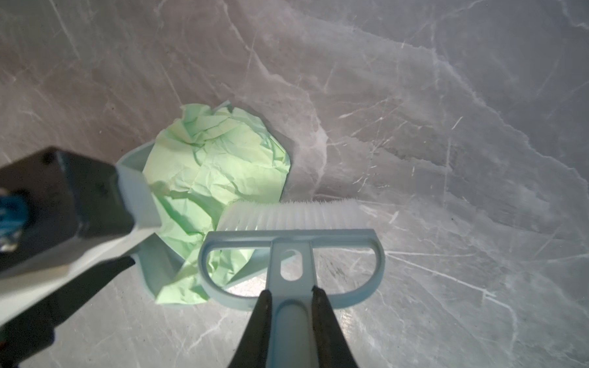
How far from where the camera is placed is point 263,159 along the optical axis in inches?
6.94

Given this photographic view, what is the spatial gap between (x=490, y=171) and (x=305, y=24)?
18.2 cm

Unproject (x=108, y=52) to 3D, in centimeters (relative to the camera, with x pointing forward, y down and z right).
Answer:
(19.2, -11.1, -16.7)

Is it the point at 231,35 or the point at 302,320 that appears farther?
the point at 231,35

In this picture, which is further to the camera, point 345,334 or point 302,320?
point 345,334

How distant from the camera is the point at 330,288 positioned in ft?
0.61

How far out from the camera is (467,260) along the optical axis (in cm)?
17.6

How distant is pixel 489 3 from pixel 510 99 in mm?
70

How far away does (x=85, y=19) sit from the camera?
19.2cm

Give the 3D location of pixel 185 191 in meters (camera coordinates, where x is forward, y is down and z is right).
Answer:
(0.174, 0.005, -0.086)

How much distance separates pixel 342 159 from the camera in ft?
0.59

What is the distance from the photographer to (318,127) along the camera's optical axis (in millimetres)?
180

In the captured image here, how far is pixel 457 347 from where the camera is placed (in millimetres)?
180

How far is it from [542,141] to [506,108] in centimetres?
3.5

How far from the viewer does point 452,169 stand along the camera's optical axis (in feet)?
0.57

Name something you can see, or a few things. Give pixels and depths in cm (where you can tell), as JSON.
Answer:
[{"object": "paper", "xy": [216, 168], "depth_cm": 17.5}, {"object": "brush", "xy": [292, 238]}]

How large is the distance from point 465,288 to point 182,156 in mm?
242

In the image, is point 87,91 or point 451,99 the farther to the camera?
point 87,91
